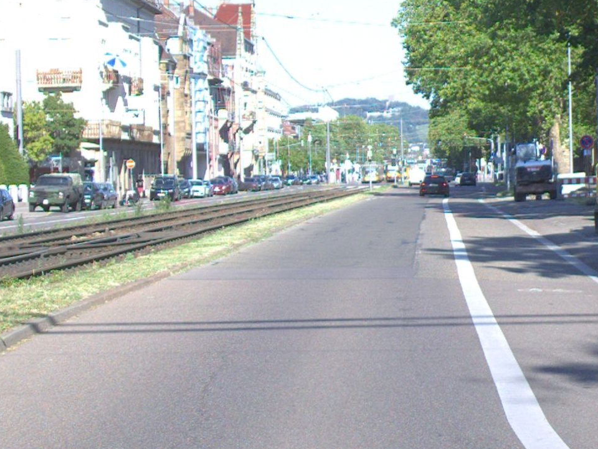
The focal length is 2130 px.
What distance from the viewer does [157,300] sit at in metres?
26.6

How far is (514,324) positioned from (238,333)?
3073mm

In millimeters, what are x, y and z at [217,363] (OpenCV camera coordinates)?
(-689, 1169, 18091)

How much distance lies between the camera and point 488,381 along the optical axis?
16303mm

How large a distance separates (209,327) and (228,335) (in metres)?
1.20

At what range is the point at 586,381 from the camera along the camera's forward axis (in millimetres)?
16495

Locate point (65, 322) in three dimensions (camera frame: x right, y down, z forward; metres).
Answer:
(-2.42, 1.00, 22.27)

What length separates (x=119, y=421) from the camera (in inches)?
545

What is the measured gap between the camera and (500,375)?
16.9 m

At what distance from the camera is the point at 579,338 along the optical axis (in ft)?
66.8

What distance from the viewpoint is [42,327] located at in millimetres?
21090

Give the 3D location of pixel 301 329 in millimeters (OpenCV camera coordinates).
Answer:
(23, 1064, 21861)

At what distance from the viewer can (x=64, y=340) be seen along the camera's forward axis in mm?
20438

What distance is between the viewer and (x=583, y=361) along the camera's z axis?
18.2m

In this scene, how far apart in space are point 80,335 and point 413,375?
5.30 m

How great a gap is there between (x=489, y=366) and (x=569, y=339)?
2954 millimetres
